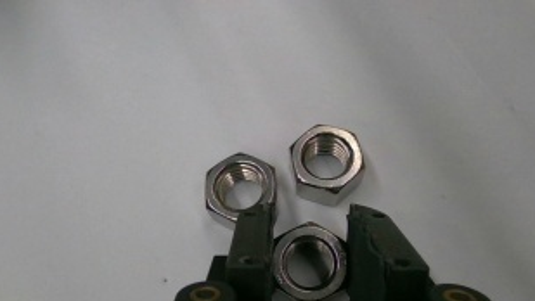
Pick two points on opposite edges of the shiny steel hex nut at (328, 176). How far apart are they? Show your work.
Real size ≈ 2.4 cm
Edges: (328, 127), (328, 204)
Size in the image = 204 − 127 = 77 px
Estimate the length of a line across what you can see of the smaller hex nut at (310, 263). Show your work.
Real size ≈ 1.8 cm
Edges: (293, 229), (327, 297)
Size in the image = √((327 − 293)² + (297 − 229)²) = 76 px
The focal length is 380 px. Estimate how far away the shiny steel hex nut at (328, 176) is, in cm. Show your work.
Distance from the camera = focal length × real size / size in the image = 380 × 2.4 / 77 = 11.8 cm
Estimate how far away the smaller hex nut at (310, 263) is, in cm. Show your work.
Distance from the camera = focal length × real size / size in the image = 380 × 1.8 / 76 = 9.0 cm
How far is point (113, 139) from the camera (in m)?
0.13
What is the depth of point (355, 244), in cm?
8.6
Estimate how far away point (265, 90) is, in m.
0.14
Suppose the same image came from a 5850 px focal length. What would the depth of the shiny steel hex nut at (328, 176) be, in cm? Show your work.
Distance from the camera = focal length × real size / size in the image = 5850 × 2.4 / 77 = 182.3 cm
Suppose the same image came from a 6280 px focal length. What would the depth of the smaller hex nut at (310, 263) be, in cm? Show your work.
Distance from the camera = focal length × real size / size in the image = 6280 × 1.8 / 76 = 148.7 cm
